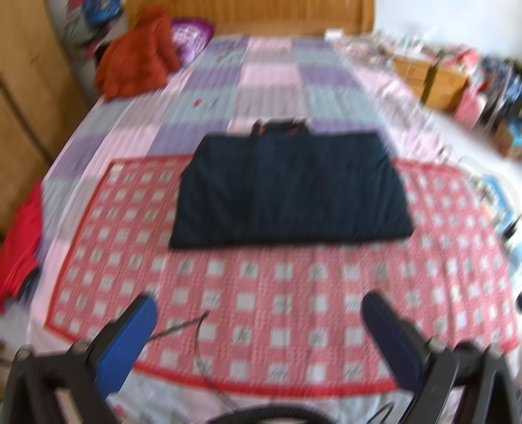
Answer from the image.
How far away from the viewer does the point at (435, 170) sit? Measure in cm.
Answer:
50.1 cm
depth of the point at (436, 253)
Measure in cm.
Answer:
37.5 cm
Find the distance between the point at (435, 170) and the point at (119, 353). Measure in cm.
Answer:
80.7 cm
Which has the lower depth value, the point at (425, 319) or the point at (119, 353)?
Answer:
The point at (119, 353)
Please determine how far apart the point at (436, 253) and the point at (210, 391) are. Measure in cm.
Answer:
58.1 cm
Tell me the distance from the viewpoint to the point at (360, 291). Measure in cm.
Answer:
36.1 cm
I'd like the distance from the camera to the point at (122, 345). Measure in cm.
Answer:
6.0 cm
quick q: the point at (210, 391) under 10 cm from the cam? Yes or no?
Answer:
No
